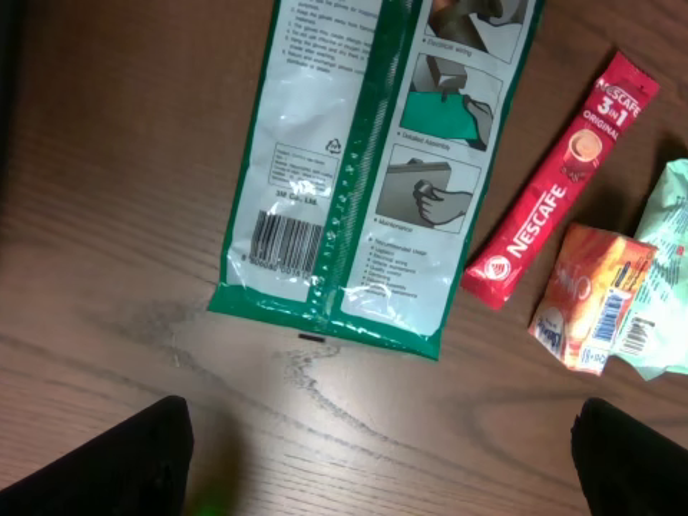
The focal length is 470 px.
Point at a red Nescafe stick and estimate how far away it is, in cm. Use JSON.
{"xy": [625, 91], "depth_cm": 25.5}
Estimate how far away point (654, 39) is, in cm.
25.8
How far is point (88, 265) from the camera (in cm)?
26.9
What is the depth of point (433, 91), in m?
0.24
